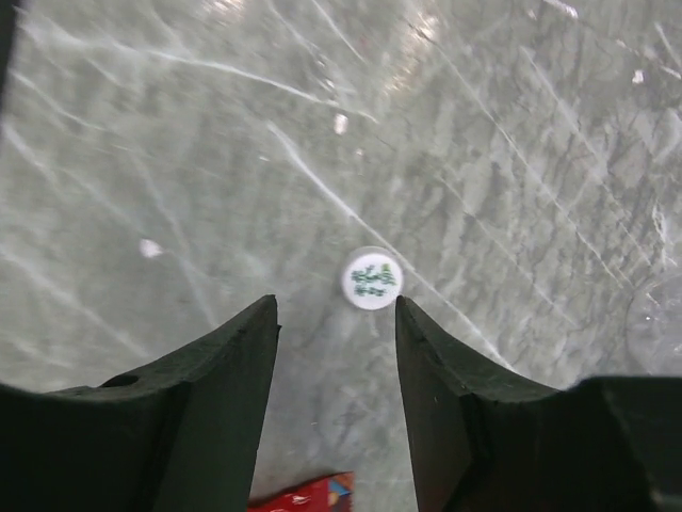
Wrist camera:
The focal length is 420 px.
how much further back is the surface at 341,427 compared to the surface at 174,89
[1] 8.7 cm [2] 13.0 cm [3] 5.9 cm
3
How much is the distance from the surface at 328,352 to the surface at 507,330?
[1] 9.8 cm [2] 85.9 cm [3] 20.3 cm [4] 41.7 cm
1
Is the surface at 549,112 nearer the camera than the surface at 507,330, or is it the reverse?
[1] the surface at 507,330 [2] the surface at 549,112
2
